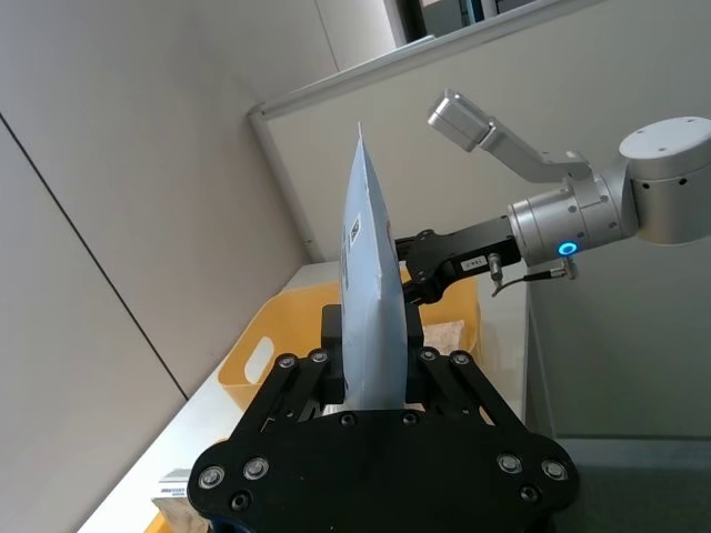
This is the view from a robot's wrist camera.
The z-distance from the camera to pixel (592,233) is 13.2 in.
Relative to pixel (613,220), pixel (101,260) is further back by 8.5 in.
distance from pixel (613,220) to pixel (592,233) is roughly 0.7 in
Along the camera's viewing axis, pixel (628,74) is 25.0 in out.
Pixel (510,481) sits 4.0 in from the camera.
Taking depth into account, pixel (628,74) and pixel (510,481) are 28.7 in apart.
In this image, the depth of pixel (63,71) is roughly 20.6 in.
